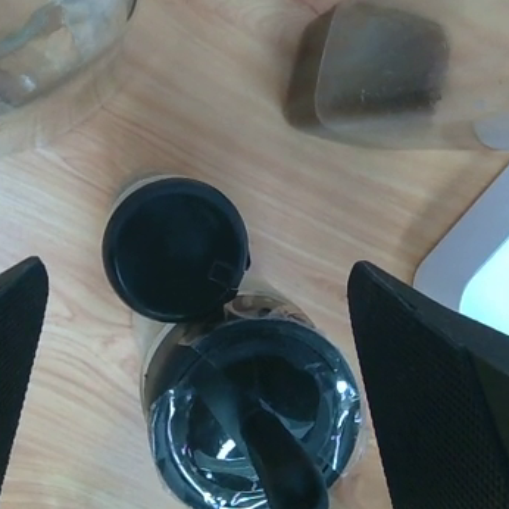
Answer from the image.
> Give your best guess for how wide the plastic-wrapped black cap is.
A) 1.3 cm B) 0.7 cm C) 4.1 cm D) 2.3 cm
C
